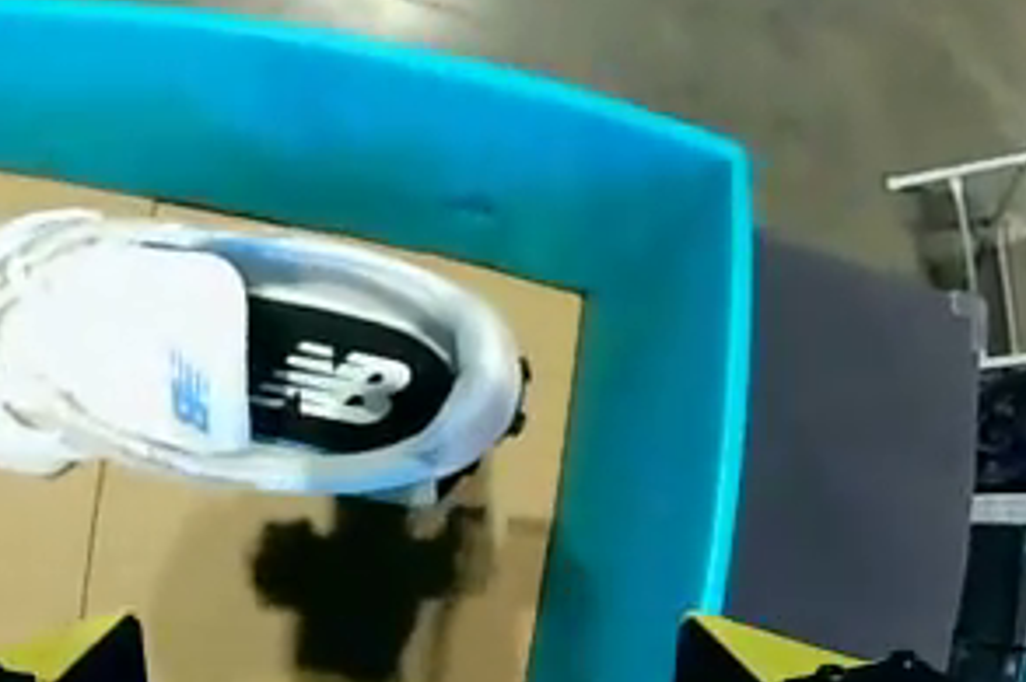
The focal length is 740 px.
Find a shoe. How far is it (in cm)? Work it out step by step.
Pixel: (43, 344)
Endpoints: (167, 469), (184, 225)
Span in pixels = sqrt((184 - 167)**2 + (469 - 225)**2) = 245 px
Physical span ~ 7.6 cm
Depth = focal length * physical span / span in pixels = 740 * 7.6 / 245 = 23.0 cm
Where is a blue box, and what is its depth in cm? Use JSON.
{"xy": [502, 169], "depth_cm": 26.3}
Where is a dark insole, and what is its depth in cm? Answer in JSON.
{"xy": [341, 386], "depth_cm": 28.9}
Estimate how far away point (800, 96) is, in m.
1.402
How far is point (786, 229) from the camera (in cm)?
133.8
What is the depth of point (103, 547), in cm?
30.3
